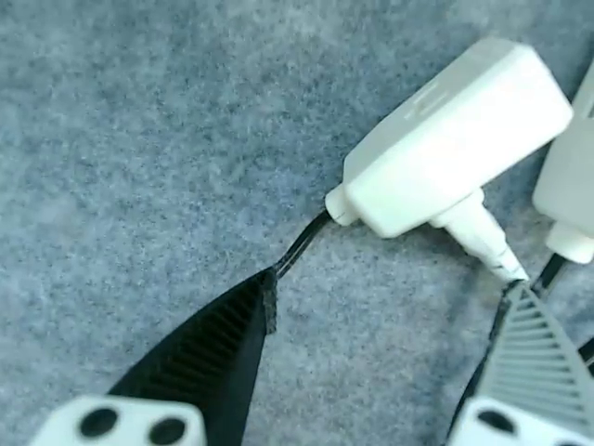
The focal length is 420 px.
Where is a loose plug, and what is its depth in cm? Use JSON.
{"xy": [455, 130], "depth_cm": 8.9}
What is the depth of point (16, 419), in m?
0.165
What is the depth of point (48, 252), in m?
0.138
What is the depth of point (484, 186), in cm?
11.9
